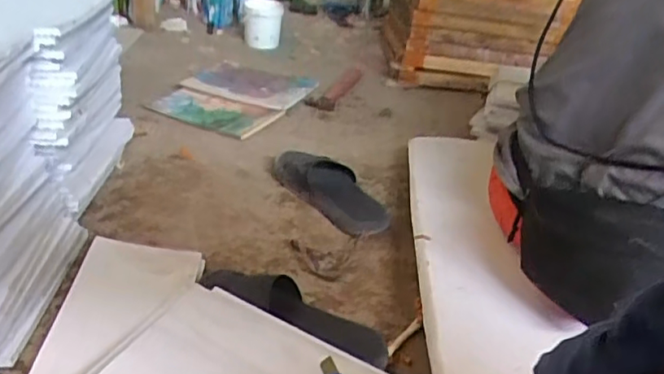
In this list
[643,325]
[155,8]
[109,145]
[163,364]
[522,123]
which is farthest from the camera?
[155,8]

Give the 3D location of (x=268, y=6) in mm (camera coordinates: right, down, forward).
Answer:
(-204, -584, 1923)

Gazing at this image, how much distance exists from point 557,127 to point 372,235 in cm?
36.9

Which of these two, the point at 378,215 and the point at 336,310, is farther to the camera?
the point at 378,215

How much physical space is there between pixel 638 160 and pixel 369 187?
57.1 cm

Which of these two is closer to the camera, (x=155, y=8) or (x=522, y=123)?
(x=522, y=123)

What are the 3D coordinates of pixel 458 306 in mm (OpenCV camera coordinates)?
(169, 159, 792)

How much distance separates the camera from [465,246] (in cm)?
91.4

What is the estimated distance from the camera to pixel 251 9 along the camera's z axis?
77.60 inches

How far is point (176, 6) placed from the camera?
2.190 m

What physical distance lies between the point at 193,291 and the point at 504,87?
941 millimetres

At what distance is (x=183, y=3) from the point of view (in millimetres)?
2165

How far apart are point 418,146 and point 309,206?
24.2 centimetres

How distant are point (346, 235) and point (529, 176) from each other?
0.336 meters

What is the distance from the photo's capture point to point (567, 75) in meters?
0.777

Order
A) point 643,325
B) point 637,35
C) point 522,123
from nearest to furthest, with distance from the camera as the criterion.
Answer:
1. point 643,325
2. point 637,35
3. point 522,123

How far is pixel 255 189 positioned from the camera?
45.31 inches

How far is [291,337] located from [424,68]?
1.186 meters

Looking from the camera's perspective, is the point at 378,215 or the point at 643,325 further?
the point at 378,215

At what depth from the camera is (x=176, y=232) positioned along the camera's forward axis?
3.222 ft

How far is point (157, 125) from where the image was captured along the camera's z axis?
133.9 cm

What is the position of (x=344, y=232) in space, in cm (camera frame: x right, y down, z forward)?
(2.2, 7.8, 102.9)

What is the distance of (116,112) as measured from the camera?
1.095 metres
